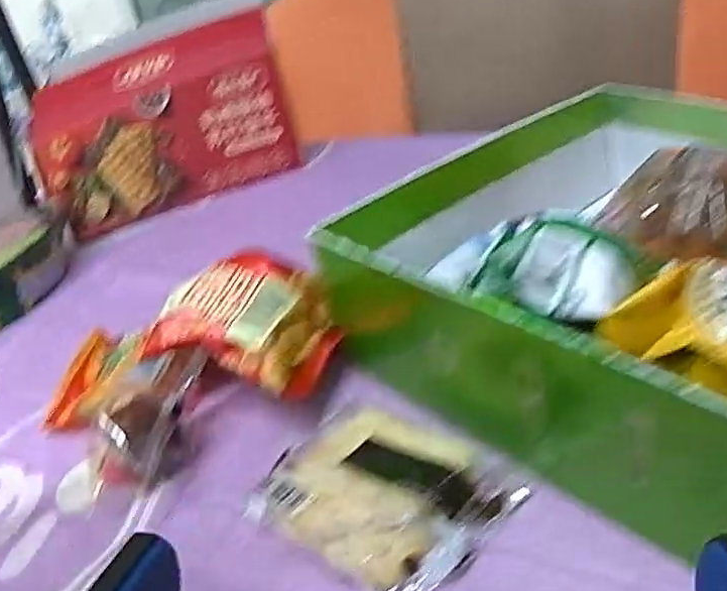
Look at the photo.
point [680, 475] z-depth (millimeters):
132
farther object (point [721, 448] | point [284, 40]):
point [284, 40]
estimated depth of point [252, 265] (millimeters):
273
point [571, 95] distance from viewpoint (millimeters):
762
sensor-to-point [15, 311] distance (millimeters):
432
